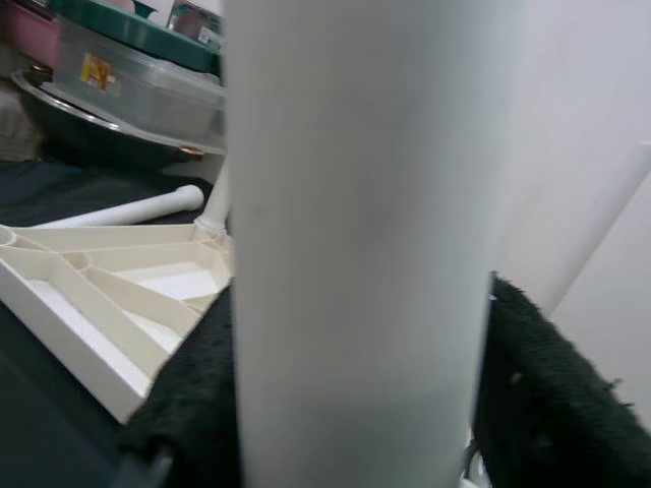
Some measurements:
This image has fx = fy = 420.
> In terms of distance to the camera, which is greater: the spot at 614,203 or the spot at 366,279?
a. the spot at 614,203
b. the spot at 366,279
a. the spot at 614,203
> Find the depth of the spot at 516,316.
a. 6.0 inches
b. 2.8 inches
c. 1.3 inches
b. 2.8 inches
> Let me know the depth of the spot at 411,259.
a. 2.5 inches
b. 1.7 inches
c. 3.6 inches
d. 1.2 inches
a. 2.5 inches
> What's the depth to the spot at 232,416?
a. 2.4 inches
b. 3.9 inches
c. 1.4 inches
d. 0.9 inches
a. 2.4 inches
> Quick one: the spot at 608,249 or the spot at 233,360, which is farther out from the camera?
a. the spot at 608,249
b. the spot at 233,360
a. the spot at 608,249
